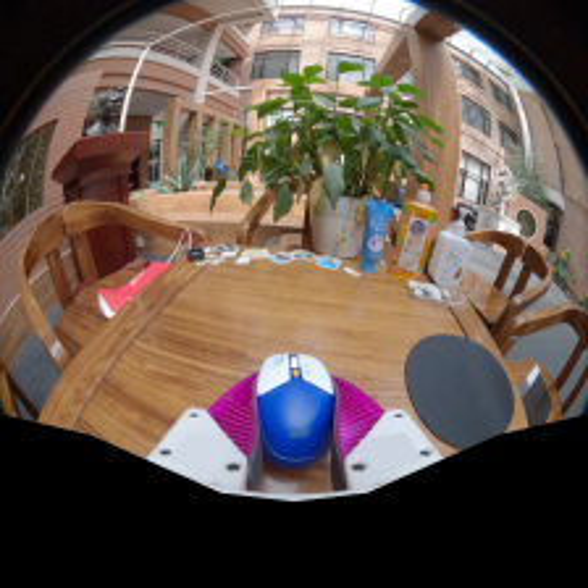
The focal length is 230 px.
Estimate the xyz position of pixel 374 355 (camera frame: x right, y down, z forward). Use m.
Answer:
(0.104, 0.081, 0.279)

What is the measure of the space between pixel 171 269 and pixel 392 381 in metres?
0.447

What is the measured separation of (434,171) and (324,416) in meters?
1.673

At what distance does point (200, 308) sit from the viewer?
0.333 metres

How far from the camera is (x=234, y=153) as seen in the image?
5.391 m

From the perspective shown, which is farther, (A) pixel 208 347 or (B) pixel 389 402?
(A) pixel 208 347

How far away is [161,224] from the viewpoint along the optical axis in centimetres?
69.8

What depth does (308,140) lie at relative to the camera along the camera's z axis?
723 millimetres

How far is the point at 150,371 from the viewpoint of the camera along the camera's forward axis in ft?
0.716

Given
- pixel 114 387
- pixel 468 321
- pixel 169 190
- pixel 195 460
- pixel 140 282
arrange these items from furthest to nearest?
pixel 169 190
pixel 140 282
pixel 468 321
pixel 114 387
pixel 195 460

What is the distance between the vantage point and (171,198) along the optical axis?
1947 mm

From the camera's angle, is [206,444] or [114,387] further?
[114,387]

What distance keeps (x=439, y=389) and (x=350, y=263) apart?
358 mm

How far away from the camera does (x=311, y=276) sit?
0.450m

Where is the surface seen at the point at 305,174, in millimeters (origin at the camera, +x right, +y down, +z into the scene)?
(40, -419, 734)

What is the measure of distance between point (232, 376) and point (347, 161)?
0.904 m

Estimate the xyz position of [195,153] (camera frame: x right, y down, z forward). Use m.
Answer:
(-2.507, -3.543, 4.623)

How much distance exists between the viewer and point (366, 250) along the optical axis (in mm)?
476

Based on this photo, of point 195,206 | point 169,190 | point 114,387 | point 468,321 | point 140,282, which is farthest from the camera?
point 169,190

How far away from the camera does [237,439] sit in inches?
3.10

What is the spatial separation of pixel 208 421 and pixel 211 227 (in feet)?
5.380

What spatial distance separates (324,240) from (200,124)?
6.134 metres

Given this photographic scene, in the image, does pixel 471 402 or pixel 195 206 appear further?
pixel 195 206
